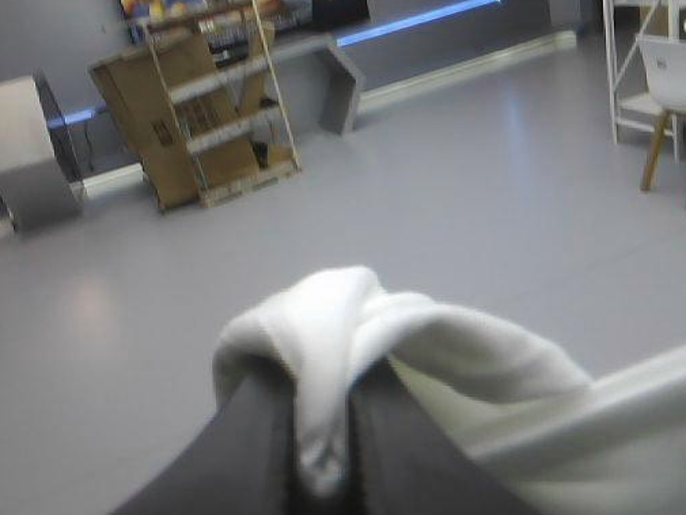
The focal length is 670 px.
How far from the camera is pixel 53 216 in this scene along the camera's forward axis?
5720 mm

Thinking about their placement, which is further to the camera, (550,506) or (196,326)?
(196,326)

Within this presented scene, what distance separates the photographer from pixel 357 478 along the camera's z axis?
8.2cm

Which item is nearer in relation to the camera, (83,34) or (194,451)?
(194,451)

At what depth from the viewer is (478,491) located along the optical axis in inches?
2.84

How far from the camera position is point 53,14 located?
17.463 ft

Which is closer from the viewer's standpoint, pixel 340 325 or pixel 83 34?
pixel 340 325

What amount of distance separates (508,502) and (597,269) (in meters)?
3.082

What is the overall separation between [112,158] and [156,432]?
13.617 feet

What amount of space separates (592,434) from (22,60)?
6183 millimetres

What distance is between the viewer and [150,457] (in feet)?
8.409

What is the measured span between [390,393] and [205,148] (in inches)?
209.91

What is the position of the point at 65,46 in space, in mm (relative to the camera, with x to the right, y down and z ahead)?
(-2317, -1761, 5438)

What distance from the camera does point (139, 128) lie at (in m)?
5.177

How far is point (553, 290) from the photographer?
2.895m

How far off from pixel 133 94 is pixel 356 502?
17.660 feet

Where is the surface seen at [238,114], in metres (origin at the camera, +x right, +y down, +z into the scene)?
(-0.845, -1.153, 5.319)

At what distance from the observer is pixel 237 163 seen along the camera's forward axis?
540.8 cm

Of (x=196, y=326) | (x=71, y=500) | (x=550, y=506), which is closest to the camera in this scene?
(x=550, y=506)

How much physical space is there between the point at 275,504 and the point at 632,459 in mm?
74

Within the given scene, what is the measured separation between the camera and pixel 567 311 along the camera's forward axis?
8.943ft

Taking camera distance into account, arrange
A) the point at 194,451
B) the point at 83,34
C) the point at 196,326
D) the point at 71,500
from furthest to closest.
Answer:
the point at 83,34
the point at 196,326
the point at 71,500
the point at 194,451

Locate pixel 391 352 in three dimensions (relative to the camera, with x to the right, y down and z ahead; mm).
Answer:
(8, 16, 113)
